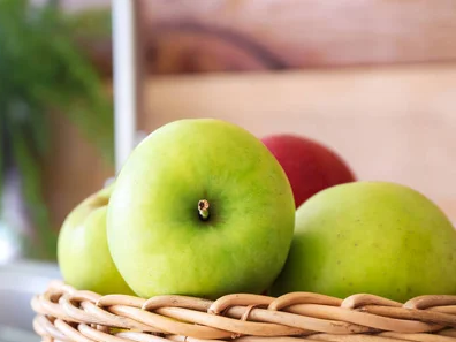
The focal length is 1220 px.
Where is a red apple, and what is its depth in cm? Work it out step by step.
Location: (308, 165)
Edge pixels: (261, 138), (352, 181)
Apparent span = sqrt((352 - 261)**2 + (181 - 138)**2) = 101 px
Physical span ~ 5.1 cm
Depth = focal length * physical span / apparent span = 1220 * 5.1 / 101 = 61.6 cm
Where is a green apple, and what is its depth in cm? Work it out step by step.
Location: (200, 213)
Edge pixels: (108, 241), (288, 185)
Apparent span = sqrt((288 - 108)**2 + (241 - 185)**2) = 189 px
Physical span ~ 7.9 cm
Depth = focal length * physical span / apparent span = 1220 * 7.9 / 189 = 51.0 cm
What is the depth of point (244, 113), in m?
1.308
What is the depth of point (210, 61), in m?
1.345
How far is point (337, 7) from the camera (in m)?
1.184
